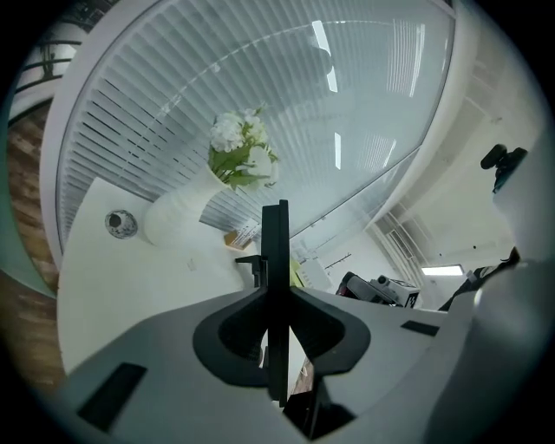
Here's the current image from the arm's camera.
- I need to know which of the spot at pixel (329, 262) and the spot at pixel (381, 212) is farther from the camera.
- the spot at pixel (329, 262)
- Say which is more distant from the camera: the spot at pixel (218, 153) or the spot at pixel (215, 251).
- the spot at pixel (215, 251)
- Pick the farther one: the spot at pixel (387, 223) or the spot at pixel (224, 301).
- the spot at pixel (387, 223)
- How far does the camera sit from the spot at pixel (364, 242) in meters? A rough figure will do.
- 3.4 meters
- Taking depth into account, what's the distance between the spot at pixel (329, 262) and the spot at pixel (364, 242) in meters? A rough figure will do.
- 1.2 meters
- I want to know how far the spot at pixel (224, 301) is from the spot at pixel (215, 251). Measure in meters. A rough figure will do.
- 0.4 meters
